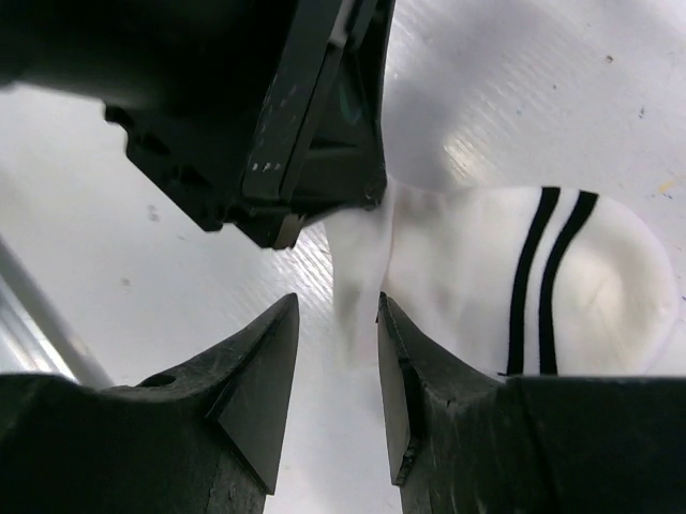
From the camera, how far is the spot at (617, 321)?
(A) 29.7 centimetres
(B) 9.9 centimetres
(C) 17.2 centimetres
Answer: C
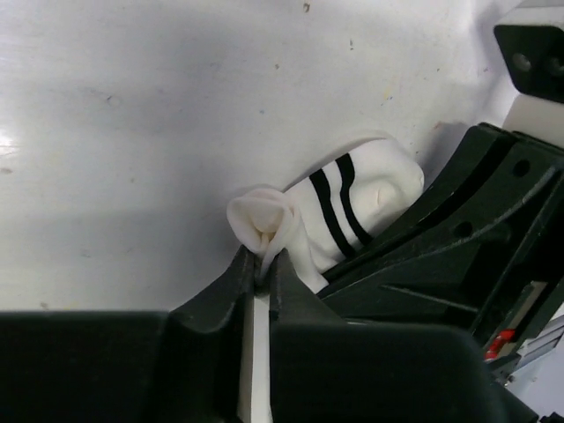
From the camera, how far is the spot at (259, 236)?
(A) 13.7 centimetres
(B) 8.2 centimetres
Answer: A
